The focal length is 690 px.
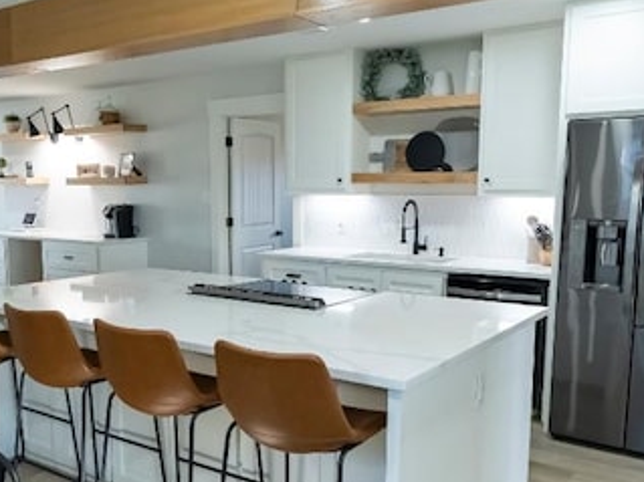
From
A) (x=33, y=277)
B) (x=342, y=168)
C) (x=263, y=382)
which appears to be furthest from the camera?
(x=33, y=277)

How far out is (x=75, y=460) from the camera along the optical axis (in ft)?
10.3

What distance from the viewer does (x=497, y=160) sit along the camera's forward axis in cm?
447

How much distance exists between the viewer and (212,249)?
619cm

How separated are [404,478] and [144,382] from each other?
0.88m

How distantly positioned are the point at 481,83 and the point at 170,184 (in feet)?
10.3

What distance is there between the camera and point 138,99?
6.61 meters

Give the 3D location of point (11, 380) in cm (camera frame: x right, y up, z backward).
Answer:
(-155, -69, -326)

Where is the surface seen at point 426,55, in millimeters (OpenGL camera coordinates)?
(704, 1276, -4979)

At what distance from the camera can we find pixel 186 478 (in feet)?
9.08

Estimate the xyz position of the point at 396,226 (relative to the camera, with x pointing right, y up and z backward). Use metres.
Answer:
(0.54, 0.10, -5.30)

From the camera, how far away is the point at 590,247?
381cm

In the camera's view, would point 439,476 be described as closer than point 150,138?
Yes

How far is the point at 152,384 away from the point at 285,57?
11.9ft

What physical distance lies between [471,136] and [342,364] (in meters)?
3.21

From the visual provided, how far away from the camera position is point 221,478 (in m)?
2.46

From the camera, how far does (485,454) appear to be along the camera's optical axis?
2576 mm

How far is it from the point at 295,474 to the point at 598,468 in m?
1.87

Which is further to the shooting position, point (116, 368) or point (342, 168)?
point (342, 168)

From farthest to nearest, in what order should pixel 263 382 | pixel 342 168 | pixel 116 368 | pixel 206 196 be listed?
pixel 206 196 > pixel 342 168 > pixel 116 368 > pixel 263 382

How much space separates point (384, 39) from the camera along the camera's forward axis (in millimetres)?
4689

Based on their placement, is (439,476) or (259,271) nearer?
(439,476)

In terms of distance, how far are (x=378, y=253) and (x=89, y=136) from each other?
11.6ft
